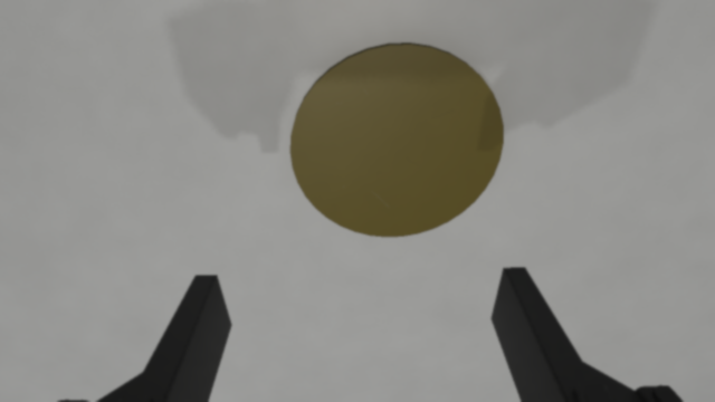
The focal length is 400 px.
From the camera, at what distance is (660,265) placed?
0.250 meters

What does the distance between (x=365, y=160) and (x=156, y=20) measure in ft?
0.351

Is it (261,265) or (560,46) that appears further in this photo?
(261,265)

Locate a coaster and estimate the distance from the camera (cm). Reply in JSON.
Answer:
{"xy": [397, 140], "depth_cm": 19.2}

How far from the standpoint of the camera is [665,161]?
0.681ft

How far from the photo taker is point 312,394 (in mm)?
322

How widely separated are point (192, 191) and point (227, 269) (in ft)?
0.188

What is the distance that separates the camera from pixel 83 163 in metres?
0.199

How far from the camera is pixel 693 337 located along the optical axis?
0.294 meters

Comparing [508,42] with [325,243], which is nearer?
[508,42]

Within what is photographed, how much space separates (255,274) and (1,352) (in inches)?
7.88

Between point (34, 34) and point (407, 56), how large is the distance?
155mm

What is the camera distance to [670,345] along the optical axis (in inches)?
11.75

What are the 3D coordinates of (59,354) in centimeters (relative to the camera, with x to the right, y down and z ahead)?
(-21.1, 10.9, 28.4)

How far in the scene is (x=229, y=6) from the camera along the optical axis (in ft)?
0.527

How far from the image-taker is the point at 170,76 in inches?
6.92

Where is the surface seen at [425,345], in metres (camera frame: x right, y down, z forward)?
(0.049, 0.105, 0.290)

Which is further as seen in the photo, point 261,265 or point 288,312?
point 288,312
